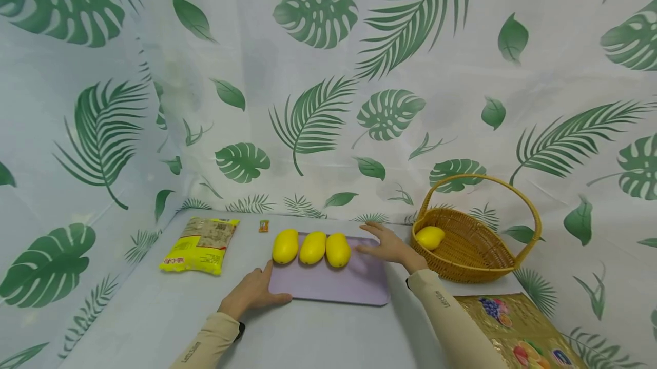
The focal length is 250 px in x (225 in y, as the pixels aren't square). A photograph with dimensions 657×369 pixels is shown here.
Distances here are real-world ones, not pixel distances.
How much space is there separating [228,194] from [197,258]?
0.734 feet

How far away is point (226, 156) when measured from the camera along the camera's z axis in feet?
2.165

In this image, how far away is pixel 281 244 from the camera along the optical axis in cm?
67.1

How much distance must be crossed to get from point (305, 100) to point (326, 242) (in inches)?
16.21

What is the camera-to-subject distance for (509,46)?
45.2 cm

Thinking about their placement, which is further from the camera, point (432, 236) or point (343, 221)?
point (343, 221)

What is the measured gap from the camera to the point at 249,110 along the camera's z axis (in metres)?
0.584

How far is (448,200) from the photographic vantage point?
779mm

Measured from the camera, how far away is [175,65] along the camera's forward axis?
51.7cm

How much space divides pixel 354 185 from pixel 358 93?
283mm

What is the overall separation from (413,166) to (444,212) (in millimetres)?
252

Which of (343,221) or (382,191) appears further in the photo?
(343,221)

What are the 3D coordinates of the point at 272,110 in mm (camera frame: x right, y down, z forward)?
(-107, -191, 573)

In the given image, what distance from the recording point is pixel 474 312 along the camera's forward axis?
1.815 feet

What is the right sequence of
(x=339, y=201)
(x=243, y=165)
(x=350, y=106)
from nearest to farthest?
(x=350, y=106) < (x=243, y=165) < (x=339, y=201)

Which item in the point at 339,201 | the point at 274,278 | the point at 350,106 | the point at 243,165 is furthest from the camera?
the point at 339,201

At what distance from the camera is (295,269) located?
0.642 m

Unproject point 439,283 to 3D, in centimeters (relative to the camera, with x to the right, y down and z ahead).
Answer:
(22.5, 20.4, 46.1)

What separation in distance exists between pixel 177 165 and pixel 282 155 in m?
0.266

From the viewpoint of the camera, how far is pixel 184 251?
619 millimetres

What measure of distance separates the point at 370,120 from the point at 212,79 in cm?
35.7

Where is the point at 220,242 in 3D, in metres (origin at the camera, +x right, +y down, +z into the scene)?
(-0.262, 0.173, 0.665)

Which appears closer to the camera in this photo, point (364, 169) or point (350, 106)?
point (350, 106)
